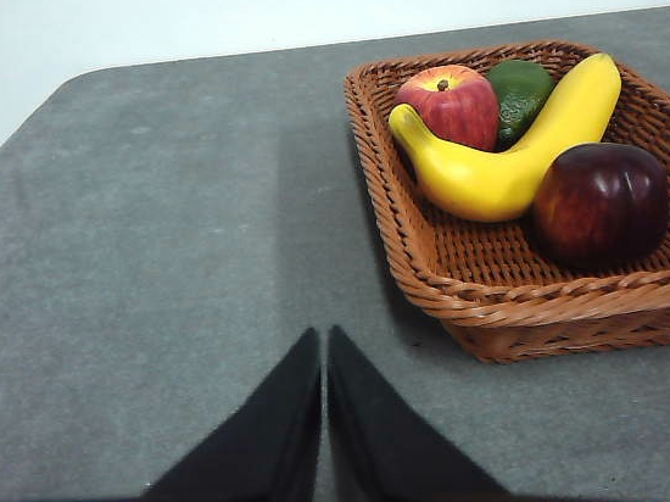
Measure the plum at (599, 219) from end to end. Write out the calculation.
Real size ≈ 6.2 cm
Edges: (599, 143), (599, 268)
Size in the image = 268 - 143 = 125 px
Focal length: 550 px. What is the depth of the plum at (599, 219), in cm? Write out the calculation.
Distance = focal length × real size / size in the image = 550 × 6.2 / 125 = 27.3 cm
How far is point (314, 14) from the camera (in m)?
0.683
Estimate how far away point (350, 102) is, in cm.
38.1
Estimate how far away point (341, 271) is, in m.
0.324
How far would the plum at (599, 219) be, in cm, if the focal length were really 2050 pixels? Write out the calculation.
Distance = focal length × real size / size in the image = 2050 × 6.2 / 125 = 101.7 cm
